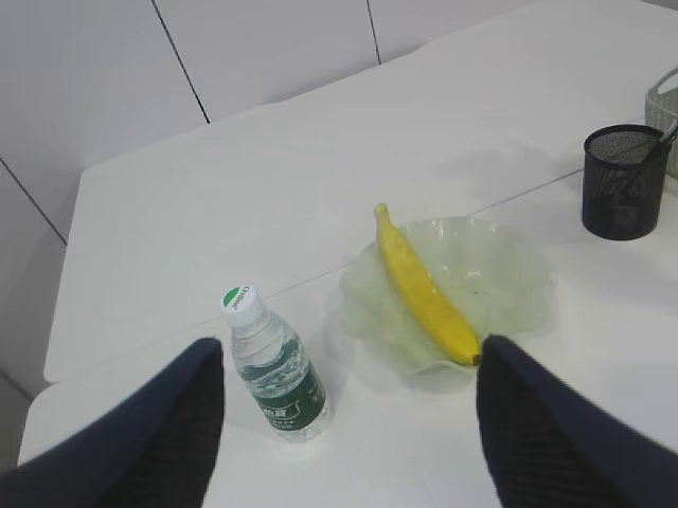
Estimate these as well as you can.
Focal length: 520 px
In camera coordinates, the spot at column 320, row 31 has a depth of 106.7 centimeters.
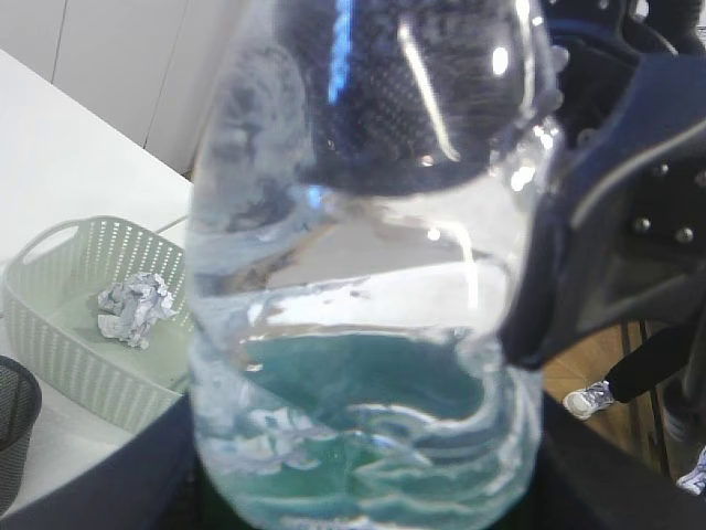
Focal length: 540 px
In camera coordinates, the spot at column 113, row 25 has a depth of 114.8 centimeters.
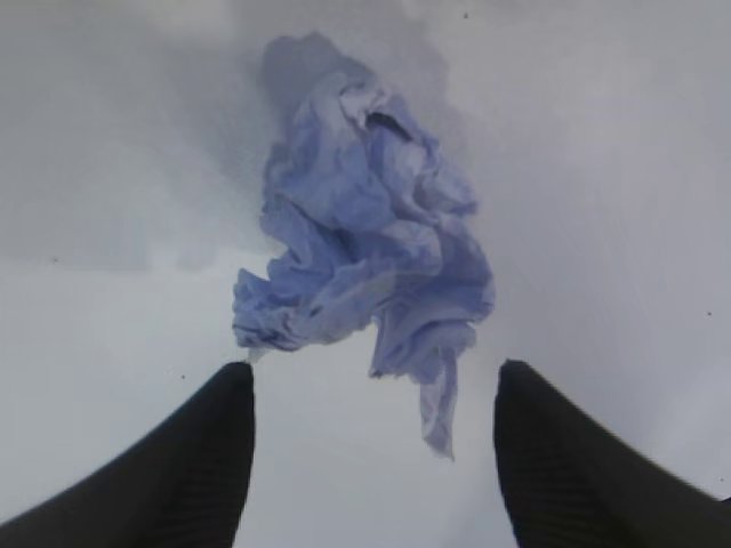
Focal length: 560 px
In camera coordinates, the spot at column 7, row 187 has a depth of 14.9 centimeters.
